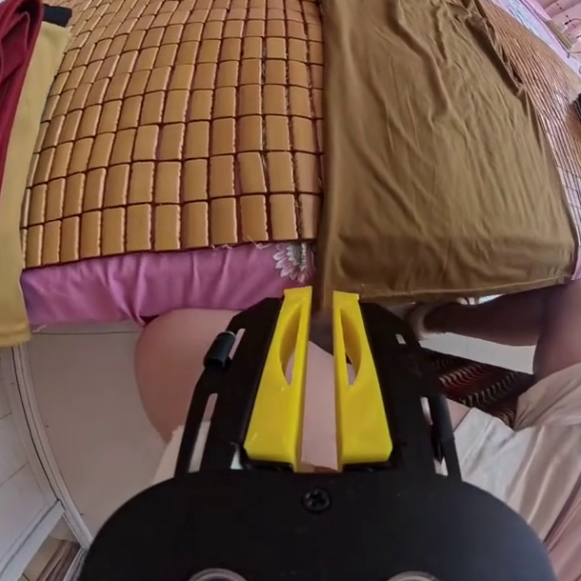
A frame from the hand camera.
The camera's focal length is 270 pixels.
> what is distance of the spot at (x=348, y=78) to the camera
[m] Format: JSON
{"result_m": 0.267}
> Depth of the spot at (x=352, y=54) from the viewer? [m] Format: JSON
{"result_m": 0.271}
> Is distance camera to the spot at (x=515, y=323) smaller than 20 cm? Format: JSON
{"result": false}
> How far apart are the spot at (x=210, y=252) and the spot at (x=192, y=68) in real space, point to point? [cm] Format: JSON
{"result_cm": 23.1}
